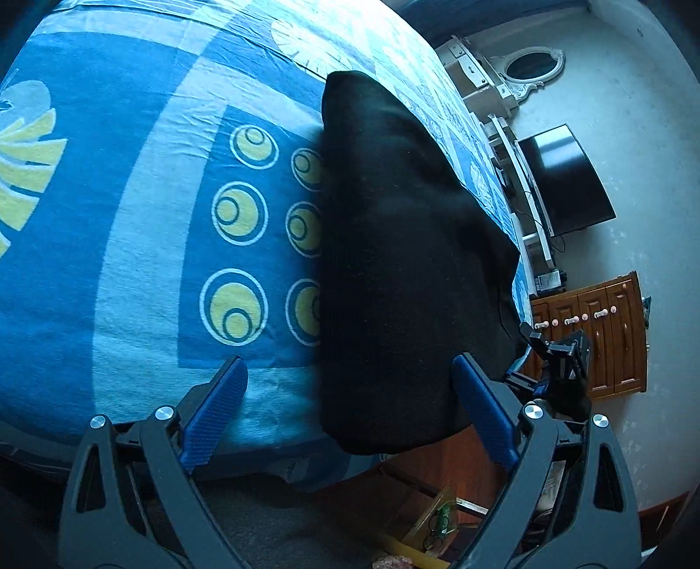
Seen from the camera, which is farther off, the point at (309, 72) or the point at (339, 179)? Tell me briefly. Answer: The point at (309, 72), by depth.
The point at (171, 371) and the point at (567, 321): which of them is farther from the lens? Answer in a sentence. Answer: The point at (567, 321) is deeper.
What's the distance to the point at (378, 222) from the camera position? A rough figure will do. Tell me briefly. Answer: Roughly 13 cm.
